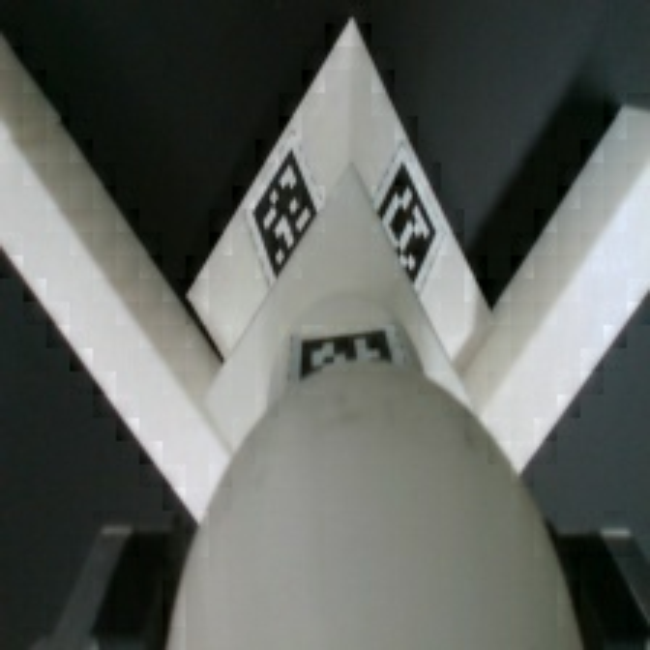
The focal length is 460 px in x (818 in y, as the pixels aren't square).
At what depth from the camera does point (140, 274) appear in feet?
0.57

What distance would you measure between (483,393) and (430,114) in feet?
0.20

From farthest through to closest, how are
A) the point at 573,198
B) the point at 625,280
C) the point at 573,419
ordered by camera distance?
the point at 573,419
the point at 573,198
the point at 625,280

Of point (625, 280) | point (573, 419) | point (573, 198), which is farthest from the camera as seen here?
point (573, 419)

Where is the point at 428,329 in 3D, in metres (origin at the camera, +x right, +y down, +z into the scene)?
(0.026, 0.001, 0.123)

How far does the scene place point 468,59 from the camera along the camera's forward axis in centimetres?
16.8

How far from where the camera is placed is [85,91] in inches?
6.80

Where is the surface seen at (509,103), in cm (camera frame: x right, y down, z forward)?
(6.6, -4.5, 17.0)

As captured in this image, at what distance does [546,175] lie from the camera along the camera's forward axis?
6.86 inches

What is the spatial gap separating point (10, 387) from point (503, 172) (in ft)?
0.68

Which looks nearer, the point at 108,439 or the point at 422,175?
the point at 422,175

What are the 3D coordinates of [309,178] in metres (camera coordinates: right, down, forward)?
(-0.007, -0.028, 0.160)

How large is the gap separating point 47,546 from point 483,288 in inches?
7.91

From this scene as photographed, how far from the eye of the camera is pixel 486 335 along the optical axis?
0.17 meters

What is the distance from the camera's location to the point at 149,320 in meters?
0.17

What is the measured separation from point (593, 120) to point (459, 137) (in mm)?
49

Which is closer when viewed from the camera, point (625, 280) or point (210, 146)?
point (625, 280)

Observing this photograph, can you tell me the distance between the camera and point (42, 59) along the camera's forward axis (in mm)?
171

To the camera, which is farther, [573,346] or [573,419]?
[573,419]

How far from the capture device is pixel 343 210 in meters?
0.12

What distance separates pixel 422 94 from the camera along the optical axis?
17.0 centimetres

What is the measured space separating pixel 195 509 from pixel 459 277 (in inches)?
4.30

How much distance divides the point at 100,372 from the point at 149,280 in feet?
0.09
